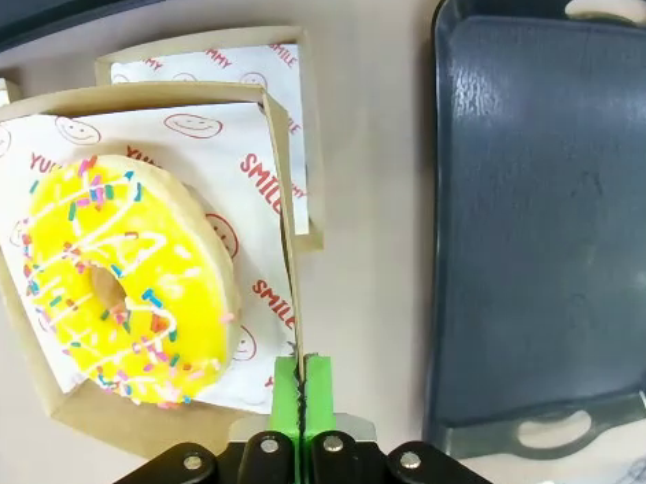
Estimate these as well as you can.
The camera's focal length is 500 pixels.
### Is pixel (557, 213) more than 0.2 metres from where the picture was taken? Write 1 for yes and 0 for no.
1

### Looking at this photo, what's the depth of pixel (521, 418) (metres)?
Roughly 0.434 metres.

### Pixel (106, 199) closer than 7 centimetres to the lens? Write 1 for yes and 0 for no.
0

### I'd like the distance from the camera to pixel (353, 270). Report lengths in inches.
Close to 14.4 inches.

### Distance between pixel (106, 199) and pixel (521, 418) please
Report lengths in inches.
The distance is about 17.1 inches.

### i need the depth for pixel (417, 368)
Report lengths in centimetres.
I'd say 40.6 centimetres.

